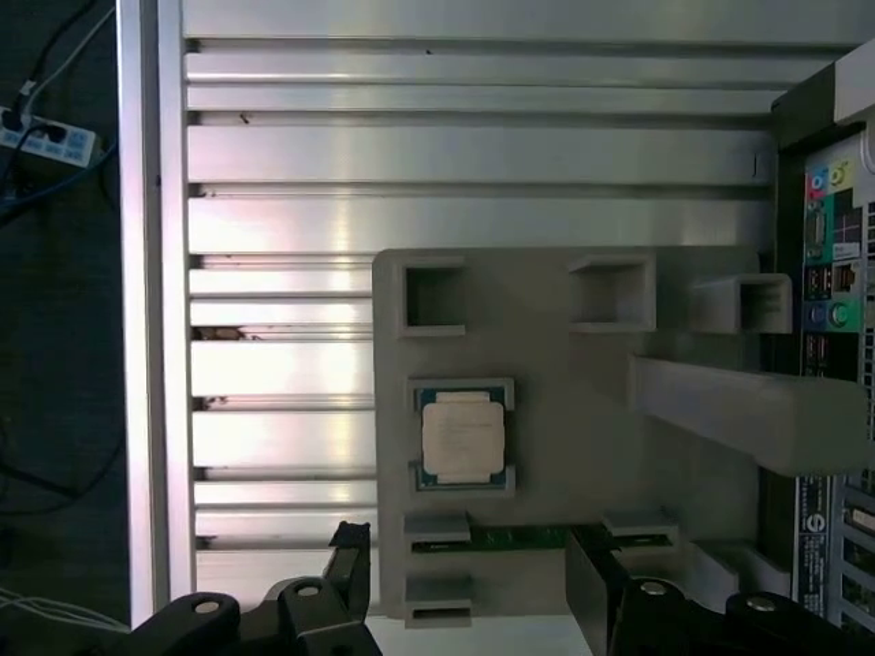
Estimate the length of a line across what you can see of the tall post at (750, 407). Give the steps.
Actual span ≈ 2.8 cm
Edge pixels: (745, 455), (754, 373)
Span in the image = √((754 − 745)² + (455 − 373)²) = 82 px
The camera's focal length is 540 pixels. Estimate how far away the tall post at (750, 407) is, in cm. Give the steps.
Distance from the camera = focal length × actual span / span in the image = 540 × 2.8 / 82 = 18.4 cm
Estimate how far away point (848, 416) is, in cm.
16.3
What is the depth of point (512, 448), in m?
0.301
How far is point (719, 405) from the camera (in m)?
0.206
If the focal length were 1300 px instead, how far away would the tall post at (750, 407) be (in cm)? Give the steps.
Distance from the camera = focal length × actual span / span in the image = 1300 × 2.8 / 82 = 44.4 cm
